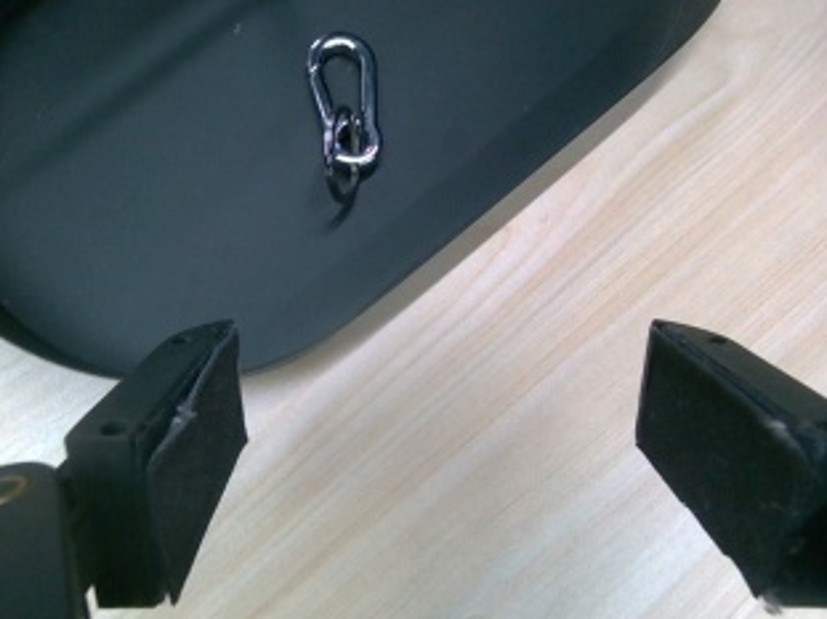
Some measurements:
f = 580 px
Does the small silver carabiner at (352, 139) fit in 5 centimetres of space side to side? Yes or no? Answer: yes
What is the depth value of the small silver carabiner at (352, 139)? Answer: about 19.6 centimetres
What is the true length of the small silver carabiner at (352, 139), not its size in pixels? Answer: about 5.0 centimetres
